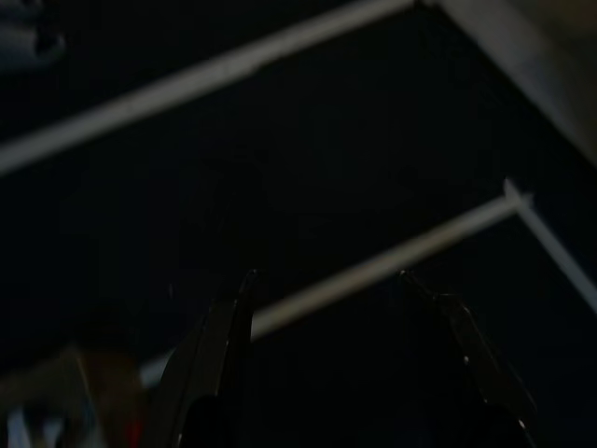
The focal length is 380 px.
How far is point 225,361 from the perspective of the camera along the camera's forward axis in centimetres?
7.3

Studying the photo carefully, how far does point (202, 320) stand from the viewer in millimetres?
82

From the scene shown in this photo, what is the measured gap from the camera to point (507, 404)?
6.5cm

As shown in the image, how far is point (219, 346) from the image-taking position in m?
0.076

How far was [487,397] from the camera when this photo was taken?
0.067 m
